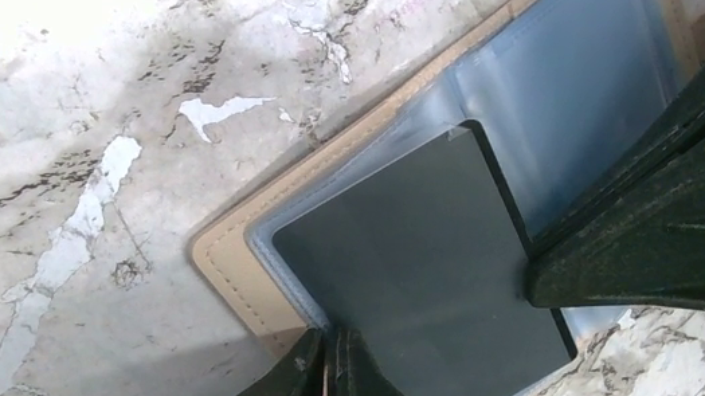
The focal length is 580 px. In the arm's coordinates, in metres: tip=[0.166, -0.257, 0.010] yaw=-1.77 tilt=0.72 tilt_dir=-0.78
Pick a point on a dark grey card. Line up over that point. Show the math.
Dark grey card: at (402, 253)
Spot straight below the gripper: (318, 333)
Gap right in the image ≈ 0.019 m
Gap up in the image ≈ 0.022 m
Image right, in the arm's axes = (cos(yaw), sin(yaw)) = (cos(-1.77), sin(-1.77)) = (-0.198, -0.980)
Image up, in the arm's axes = (-sin(yaw), cos(yaw)) = (0.980, -0.198)
Move = gap right · image right + gap up · image up = 0.019 · (-0.198, -0.980) + 0.022 · (0.980, -0.198) = (0.018, -0.023) m
Goal = tip + move = (0.166, -0.257) + (0.018, -0.023) = (0.184, -0.280) m
Length of the move = √(0.018² + (-0.023)²) = 0.029 m
Lined up to begin with (within 0.02 m)? 0.029 ≥ 0.02, so no
